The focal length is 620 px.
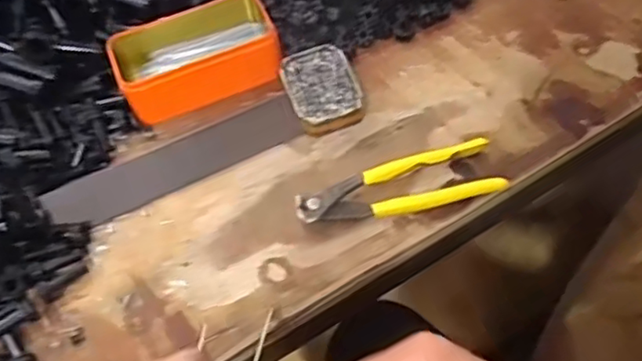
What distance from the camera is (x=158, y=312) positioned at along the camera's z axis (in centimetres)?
46.4

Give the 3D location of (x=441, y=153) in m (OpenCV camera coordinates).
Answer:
(0.101, -0.022, 0.507)

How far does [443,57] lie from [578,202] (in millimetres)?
448

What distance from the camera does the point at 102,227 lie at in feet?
1.692

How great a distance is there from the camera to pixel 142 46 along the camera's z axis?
0.604 meters

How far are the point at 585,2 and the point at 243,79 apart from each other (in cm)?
33.1

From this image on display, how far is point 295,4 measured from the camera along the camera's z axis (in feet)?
2.033

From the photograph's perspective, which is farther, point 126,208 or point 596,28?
point 596,28

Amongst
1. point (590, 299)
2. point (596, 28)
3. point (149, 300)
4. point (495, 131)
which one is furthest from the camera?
point (590, 299)

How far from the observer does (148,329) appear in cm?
45.6

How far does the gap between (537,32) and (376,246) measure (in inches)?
10.58

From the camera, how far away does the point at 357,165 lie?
0.525 meters

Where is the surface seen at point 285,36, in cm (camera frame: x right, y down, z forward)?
(-3.1, -13.4, 60.4)

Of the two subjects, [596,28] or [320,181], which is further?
[596,28]

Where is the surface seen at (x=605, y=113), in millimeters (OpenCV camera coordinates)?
(247, -57, 521)

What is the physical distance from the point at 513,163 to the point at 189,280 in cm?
27.4

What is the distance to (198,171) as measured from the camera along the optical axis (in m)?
0.554

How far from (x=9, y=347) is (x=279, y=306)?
0.636 ft

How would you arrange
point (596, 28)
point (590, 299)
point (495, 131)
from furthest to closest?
1. point (590, 299)
2. point (596, 28)
3. point (495, 131)

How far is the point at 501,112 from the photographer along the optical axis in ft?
1.764

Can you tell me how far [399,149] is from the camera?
52.8 centimetres

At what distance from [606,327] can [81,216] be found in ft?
1.817
